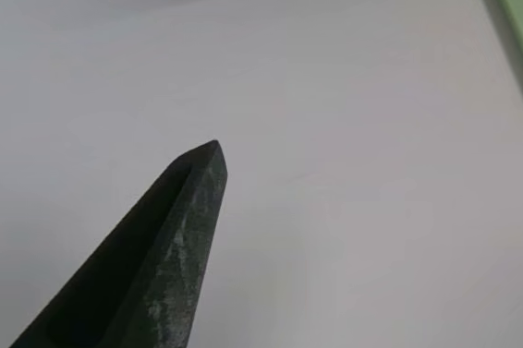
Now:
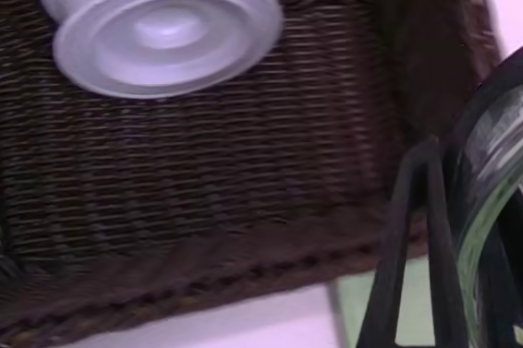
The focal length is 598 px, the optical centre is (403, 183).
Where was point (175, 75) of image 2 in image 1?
out of view
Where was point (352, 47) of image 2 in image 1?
out of view
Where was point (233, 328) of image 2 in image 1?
out of view
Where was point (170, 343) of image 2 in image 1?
out of view
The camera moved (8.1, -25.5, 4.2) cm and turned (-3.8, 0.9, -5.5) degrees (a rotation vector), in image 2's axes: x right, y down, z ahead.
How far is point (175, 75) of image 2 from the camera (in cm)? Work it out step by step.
In image 1: out of view, so can't triangulate
Depth: about 31.6 cm
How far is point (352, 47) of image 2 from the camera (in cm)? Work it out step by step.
In image 1: out of view, so can't triangulate
Depth: about 36.6 cm
